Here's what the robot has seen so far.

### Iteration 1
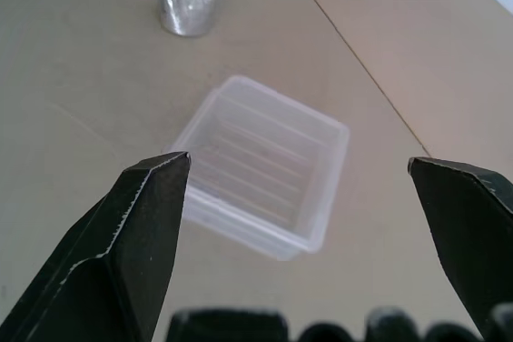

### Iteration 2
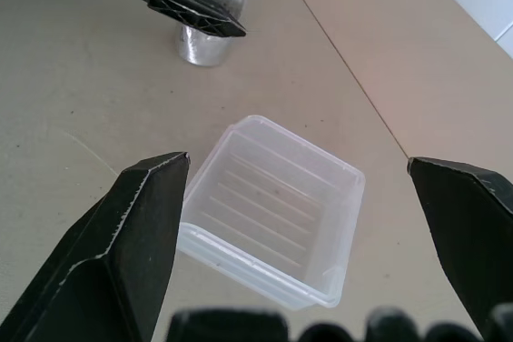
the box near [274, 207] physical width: 11 cm
